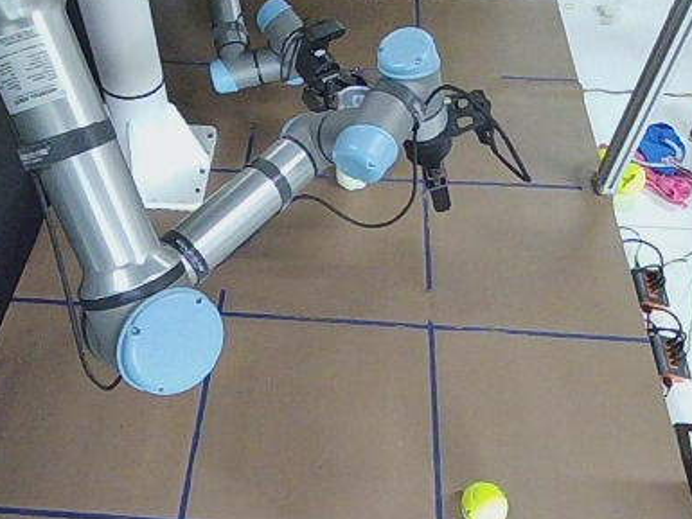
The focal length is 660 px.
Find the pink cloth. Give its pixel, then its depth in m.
(678, 189), 1.572 m
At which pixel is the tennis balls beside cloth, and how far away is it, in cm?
(631, 180), 155.1 cm
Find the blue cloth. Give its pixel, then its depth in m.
(662, 142), 1.677 m
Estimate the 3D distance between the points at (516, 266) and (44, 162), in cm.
96.3
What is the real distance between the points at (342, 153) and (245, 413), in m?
0.483
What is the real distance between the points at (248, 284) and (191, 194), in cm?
27.8
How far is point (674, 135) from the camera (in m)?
1.699
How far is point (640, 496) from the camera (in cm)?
104.7
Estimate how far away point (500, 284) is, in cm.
129.6
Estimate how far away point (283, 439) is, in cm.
109.9
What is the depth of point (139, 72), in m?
1.237
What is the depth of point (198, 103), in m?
1.620
